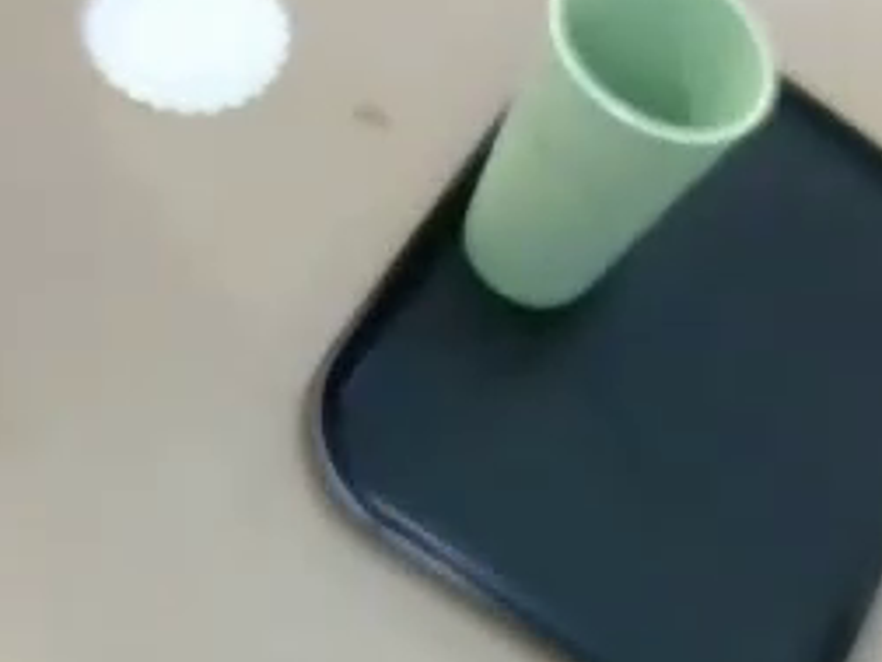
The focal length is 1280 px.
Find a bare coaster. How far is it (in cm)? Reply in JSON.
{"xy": [190, 26], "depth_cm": 58.9}
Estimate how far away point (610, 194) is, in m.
0.46
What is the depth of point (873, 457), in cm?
56.5
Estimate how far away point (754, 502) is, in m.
0.55
